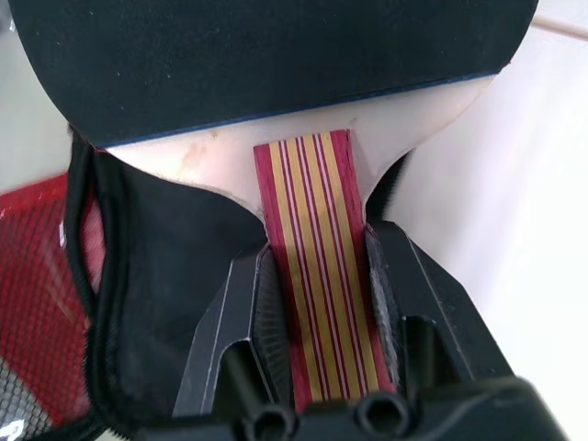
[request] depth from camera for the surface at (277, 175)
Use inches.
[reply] 4
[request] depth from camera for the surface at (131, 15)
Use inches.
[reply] 3
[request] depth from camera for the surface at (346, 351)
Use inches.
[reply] 3
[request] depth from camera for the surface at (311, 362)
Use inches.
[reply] 3
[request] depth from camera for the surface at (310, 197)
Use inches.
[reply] 4
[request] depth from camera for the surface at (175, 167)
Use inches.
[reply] 4
